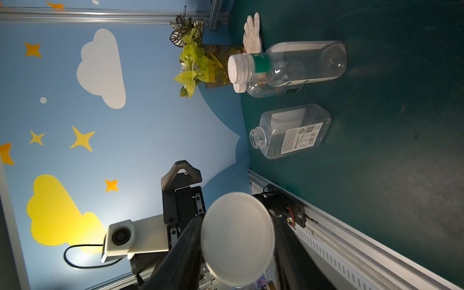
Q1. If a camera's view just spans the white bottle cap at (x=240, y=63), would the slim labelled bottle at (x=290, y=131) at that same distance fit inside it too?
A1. no

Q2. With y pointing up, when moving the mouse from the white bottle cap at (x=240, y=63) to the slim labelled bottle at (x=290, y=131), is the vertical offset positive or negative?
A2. negative

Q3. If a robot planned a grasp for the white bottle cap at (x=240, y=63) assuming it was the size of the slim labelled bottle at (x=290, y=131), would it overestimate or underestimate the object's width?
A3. overestimate

